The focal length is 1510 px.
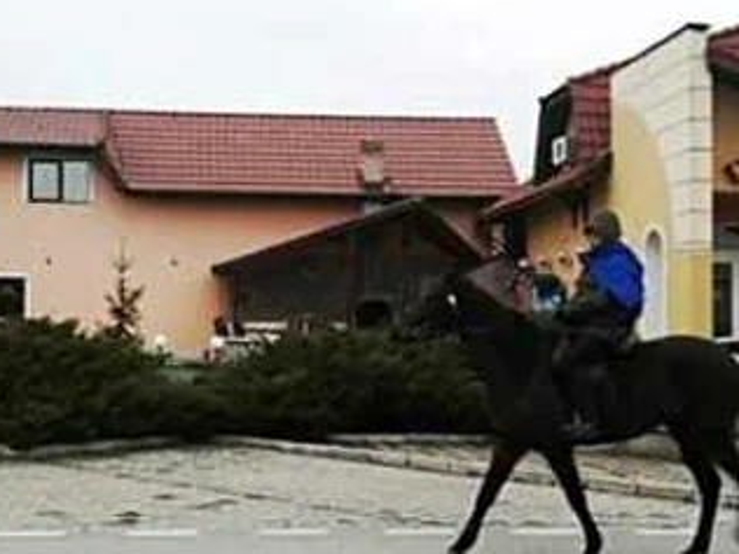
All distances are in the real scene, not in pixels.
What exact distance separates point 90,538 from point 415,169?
31073 mm

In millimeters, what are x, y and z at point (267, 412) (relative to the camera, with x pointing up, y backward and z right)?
(-1692, -18762, -1271)

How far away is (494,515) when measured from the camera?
12808 mm

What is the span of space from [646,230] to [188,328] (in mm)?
18541

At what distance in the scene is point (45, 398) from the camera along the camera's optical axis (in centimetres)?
1771

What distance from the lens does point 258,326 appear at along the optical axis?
37.5 m

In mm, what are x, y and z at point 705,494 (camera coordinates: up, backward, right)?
(-1457, -10198, 2244)

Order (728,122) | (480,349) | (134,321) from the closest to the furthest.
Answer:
(480,349)
(728,122)
(134,321)

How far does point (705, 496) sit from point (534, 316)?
65.2 inches

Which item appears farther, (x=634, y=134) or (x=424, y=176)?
(x=424, y=176)

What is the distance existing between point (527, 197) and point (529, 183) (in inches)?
146

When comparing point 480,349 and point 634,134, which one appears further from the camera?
point 634,134

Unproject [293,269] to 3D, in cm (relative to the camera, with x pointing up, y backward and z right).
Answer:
(18, -3836, -194)

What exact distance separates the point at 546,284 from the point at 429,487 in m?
3.67

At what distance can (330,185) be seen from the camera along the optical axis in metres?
41.0

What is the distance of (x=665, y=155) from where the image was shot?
76.0 feet

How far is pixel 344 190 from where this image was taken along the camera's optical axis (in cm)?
4078

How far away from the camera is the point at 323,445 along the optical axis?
59.6 feet

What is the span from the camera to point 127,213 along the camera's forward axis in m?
40.4

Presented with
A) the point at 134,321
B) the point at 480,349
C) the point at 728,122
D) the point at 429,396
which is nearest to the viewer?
the point at 480,349

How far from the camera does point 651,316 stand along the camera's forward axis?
24.5m

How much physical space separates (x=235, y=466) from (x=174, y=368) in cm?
548

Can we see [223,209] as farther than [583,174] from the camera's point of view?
Yes
